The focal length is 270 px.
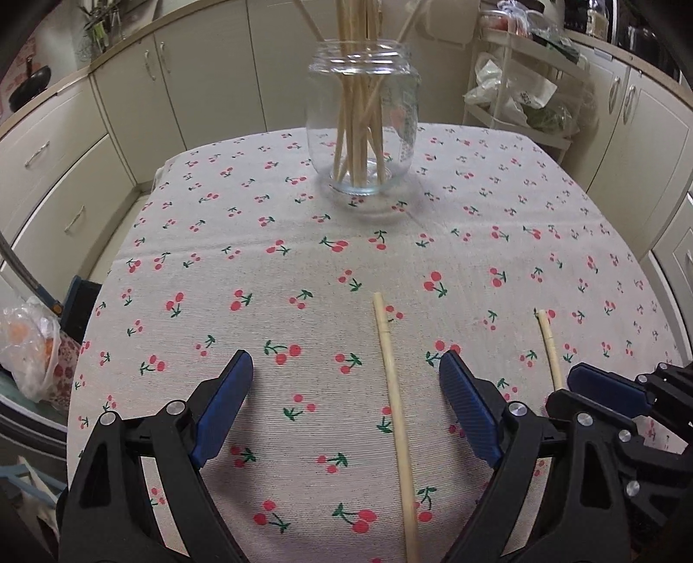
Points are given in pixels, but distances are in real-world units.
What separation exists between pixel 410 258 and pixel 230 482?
161 millimetres

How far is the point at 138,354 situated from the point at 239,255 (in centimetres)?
9.5

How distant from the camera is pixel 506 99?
0.513m

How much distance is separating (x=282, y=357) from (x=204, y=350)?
46 millimetres

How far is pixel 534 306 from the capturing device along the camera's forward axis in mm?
139

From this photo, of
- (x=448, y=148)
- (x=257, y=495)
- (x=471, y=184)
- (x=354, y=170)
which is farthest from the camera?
(x=448, y=148)

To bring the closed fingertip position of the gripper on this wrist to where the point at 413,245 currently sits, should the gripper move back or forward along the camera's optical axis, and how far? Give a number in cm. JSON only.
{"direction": "forward", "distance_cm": 4.0}

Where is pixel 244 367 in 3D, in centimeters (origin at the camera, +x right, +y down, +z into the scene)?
(-4.4, 3.8, 10.8)

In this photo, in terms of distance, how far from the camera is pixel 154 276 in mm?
158

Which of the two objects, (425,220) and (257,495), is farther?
(425,220)

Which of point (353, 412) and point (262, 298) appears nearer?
point (353, 412)

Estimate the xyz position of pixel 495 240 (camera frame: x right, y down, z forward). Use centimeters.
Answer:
(11.1, -3.1, 17.2)

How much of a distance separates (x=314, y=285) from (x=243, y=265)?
50mm

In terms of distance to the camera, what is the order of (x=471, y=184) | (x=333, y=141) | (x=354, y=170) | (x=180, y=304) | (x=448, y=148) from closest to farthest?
1. (x=180, y=304)
2. (x=333, y=141)
3. (x=354, y=170)
4. (x=471, y=184)
5. (x=448, y=148)

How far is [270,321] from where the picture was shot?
14.0 centimetres

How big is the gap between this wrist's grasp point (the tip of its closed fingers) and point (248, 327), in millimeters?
53

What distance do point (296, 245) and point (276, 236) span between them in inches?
0.71

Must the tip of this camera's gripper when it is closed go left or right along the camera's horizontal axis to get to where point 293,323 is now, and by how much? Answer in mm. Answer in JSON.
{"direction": "left", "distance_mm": 27}

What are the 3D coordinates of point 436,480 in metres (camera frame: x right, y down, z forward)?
(0.040, 0.087, 0.088)

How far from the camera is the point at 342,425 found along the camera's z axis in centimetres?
10.7

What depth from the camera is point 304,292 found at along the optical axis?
0.151m

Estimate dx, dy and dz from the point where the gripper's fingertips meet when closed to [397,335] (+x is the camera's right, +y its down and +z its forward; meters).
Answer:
(0.027, -0.007, 0.003)

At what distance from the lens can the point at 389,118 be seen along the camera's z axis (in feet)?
0.497

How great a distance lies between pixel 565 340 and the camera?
12.2 cm

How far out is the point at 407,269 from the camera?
0.522 ft
